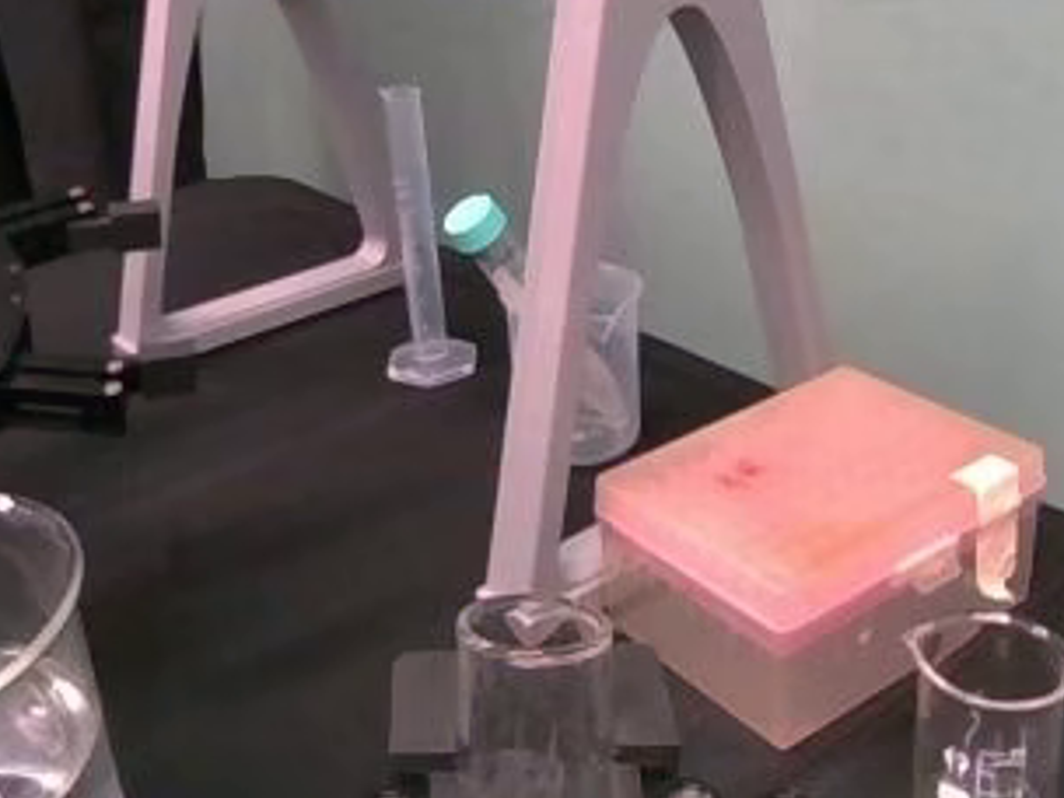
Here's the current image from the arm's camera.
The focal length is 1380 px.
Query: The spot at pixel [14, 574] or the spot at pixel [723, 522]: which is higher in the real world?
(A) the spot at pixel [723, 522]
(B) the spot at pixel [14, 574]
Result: (B)
